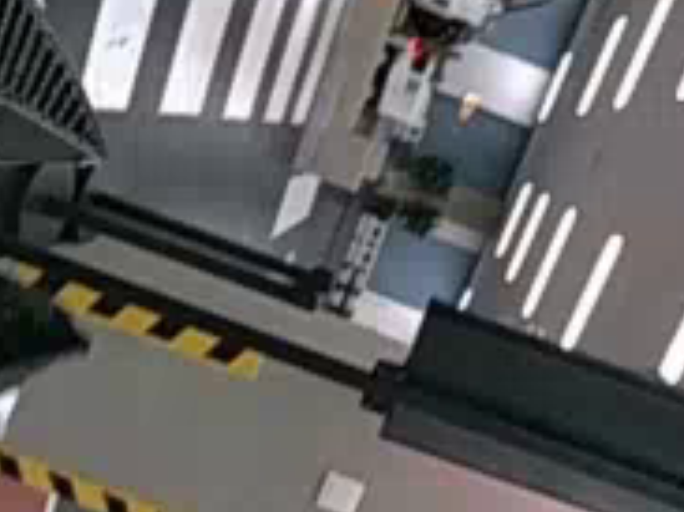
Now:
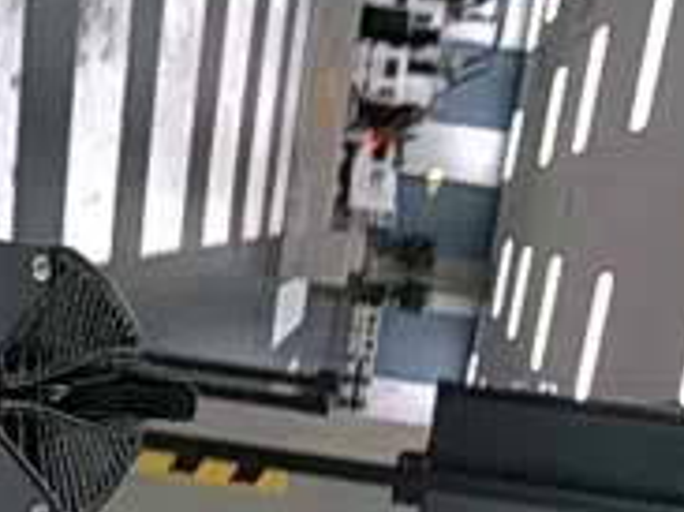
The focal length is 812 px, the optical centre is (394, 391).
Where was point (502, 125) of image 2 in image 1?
[549, 63]
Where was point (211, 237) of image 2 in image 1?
[232, 110]
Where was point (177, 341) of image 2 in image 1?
[176, 208]
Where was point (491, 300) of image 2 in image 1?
[497, 240]
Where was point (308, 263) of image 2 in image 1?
[324, 160]
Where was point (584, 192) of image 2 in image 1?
[615, 150]
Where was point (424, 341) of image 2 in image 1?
[422, 267]
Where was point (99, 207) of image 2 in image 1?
[125, 51]
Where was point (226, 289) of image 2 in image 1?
[237, 167]
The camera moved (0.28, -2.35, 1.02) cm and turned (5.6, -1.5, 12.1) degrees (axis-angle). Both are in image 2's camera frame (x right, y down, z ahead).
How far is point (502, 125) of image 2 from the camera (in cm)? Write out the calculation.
Match in image 1: (549, 63)
Lens distortion: small
Without the rotation = (549, 63) rotated by (-5.6, 1.5, -12.1) degrees = (503, 124)
Shift in x = 503 - 502 = 1 px, too small to triangulate
Depth ≈ 972.9 cm
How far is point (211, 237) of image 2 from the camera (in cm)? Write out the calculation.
Match in image 1: (232, 110)
Lens distortion: small
Without the rotation = (232, 110) rotated by (-5.6, 1.5, -12.1) degrees = (213, 233)
Shift in y = 233 - 237 = -4 px, too small to triangulate
Depth ≈ 389.2 cm
